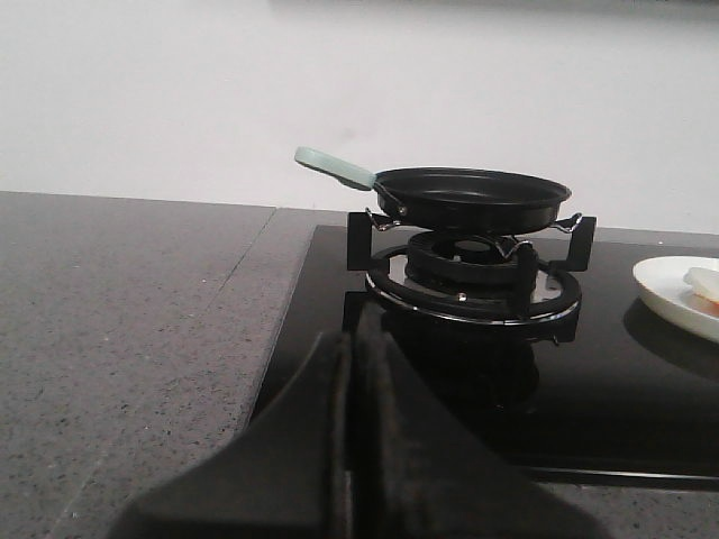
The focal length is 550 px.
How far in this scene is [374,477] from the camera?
0.256 feet

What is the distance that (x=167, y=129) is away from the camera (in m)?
0.715

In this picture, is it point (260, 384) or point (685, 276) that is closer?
point (260, 384)

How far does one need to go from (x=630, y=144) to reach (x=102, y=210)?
670 mm

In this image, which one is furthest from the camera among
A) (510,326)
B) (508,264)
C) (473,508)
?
(508,264)

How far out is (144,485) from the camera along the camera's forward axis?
0.236m

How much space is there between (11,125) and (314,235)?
434mm

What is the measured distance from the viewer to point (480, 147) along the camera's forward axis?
2.352 ft

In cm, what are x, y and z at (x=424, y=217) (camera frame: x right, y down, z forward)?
(4.7, -2.0, 40.6)

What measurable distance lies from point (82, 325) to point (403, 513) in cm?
37.3

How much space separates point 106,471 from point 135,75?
574 millimetres

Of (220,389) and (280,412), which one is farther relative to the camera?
(220,389)

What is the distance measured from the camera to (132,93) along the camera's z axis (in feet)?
2.302

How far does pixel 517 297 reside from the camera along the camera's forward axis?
0.413 metres

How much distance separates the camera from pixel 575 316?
1.406 ft

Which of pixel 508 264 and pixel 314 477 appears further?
pixel 508 264

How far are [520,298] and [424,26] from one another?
40.3 centimetres

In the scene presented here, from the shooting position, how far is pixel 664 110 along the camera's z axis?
0.699 metres

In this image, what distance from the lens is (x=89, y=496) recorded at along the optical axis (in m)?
0.228

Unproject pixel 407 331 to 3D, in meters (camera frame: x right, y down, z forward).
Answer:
(0.033, 0.061, 0.385)

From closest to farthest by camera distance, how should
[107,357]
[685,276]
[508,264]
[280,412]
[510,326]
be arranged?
[280,412], [107,357], [510,326], [508,264], [685,276]

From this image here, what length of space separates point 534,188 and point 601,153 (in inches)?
10.96

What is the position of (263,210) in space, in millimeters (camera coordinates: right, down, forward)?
(-127, -44, 722)
